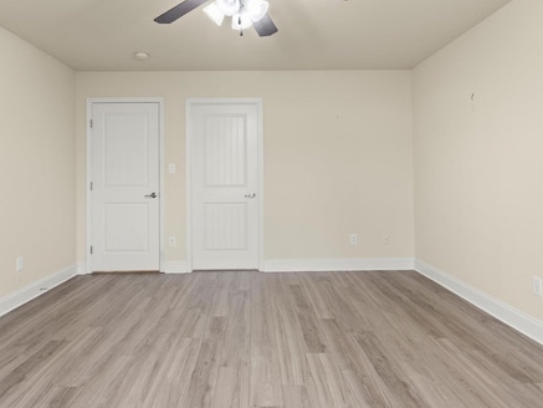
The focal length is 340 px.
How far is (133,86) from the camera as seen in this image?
3.95 meters

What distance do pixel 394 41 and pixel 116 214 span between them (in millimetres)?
3585

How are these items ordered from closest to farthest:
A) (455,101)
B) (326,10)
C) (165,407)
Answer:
(165,407), (326,10), (455,101)

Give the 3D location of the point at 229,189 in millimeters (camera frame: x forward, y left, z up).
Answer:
(4153, 531, 186)

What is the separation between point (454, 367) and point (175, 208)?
309 centimetres

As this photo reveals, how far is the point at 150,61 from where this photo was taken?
358cm

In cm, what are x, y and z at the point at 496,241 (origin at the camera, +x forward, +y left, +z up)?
(288, -179, -29)

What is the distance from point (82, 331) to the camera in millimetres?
2553

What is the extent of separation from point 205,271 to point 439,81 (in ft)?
11.0

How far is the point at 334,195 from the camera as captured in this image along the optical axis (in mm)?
4215

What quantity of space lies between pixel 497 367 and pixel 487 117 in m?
1.89

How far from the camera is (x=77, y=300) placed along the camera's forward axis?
318 cm

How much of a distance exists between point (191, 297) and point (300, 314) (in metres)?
1.06

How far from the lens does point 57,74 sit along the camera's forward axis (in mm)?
3511

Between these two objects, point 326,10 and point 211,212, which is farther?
point 211,212

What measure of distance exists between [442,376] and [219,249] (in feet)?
8.87

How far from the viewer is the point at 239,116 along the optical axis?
161 inches

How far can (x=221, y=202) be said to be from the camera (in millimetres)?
4158

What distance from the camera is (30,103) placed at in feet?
10.2

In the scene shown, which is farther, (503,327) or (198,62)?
(198,62)

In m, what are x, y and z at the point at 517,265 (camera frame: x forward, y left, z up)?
(2.67, -1.81, -0.44)

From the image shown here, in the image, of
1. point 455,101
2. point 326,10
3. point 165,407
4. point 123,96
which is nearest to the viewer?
point 165,407

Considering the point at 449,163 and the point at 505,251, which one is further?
the point at 449,163
